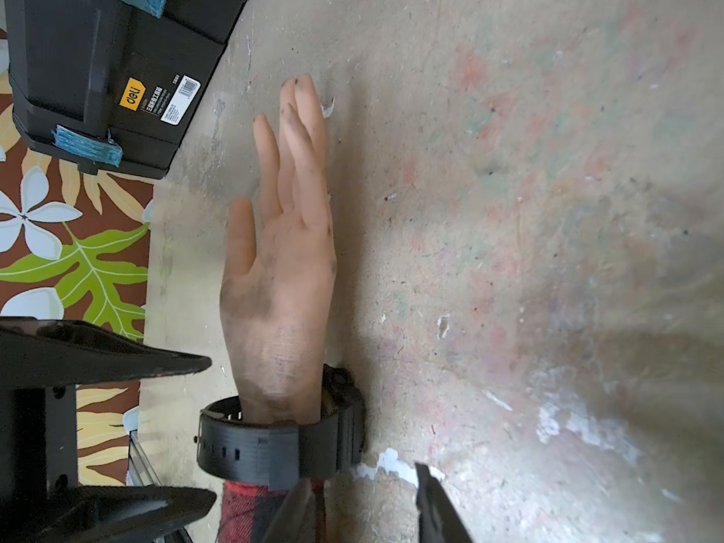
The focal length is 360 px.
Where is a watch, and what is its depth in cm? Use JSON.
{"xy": [270, 455], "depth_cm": 15.2}
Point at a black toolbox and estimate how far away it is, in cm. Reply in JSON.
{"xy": [110, 69], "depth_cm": 39.2}
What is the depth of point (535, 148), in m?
0.13
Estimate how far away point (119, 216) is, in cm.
68.9
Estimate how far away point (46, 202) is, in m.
0.62
